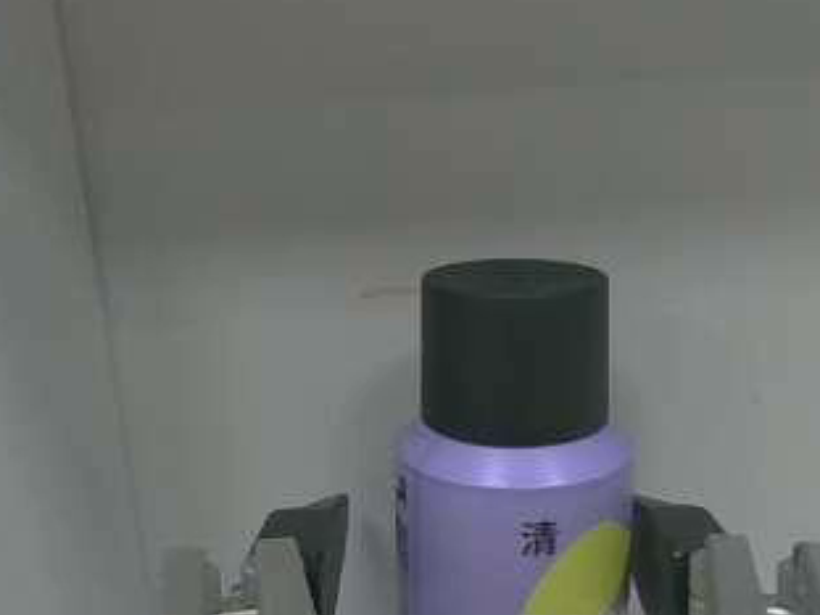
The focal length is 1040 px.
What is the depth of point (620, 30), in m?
0.220
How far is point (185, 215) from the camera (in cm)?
22.6
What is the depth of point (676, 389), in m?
0.238
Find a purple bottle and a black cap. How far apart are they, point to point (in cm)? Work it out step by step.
Purple bottle: pixel (515, 500), depth ≈ 17.8 cm
Black cap: pixel (515, 328), depth ≈ 17.7 cm
Gap in the image plane ≈ 2.9 cm
Depth gap = 17.8 - 17.7 = 0.1 cm
Total distance = sqrt(gap in the image plane^2 + depth gap^2) = sqrt(2.9^2 + 0.1^2) = 2.9 cm
